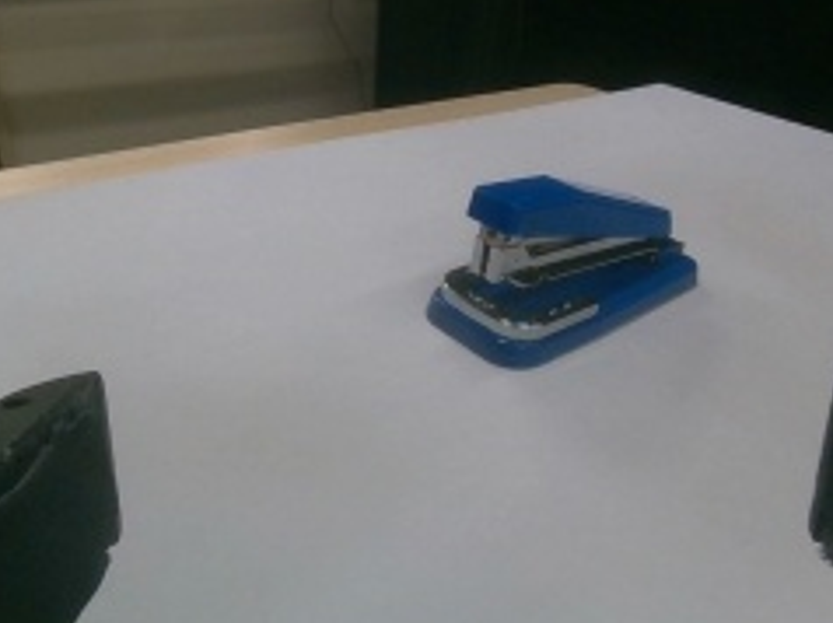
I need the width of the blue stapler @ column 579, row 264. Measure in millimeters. Roughly 70mm.
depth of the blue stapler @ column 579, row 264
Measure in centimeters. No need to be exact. Estimated at 31cm.
